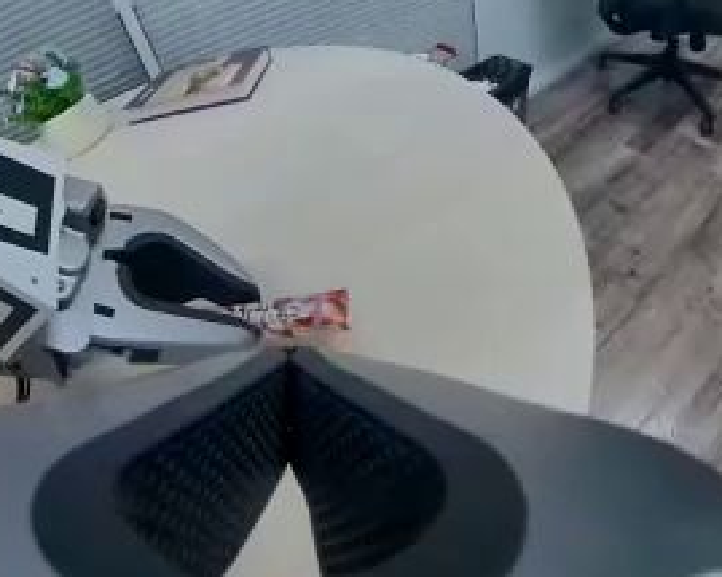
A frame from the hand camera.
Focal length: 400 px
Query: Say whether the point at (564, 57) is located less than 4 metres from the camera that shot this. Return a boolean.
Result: true
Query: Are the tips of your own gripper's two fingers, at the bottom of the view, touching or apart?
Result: Touching at the tips
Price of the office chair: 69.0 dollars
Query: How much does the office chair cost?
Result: The office chair costs 69.0 dollars.
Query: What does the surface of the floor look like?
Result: The floor has a greyish-brown wood-grain plank pattern.
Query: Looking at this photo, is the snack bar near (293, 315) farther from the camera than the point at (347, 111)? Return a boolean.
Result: false
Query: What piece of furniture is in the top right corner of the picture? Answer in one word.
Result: Chair
